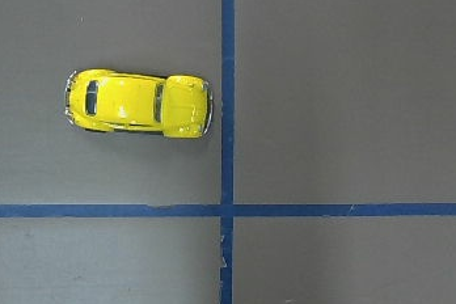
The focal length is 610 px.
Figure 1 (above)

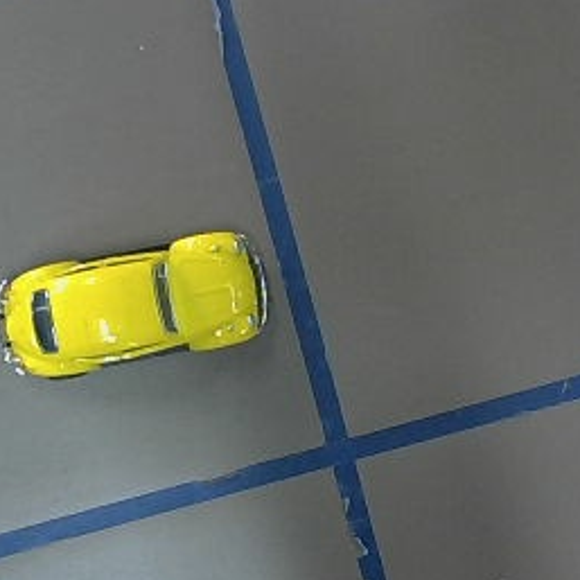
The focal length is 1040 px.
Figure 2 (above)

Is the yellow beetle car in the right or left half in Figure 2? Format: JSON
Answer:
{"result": "left"}
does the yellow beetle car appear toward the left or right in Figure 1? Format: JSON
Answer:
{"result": "left"}
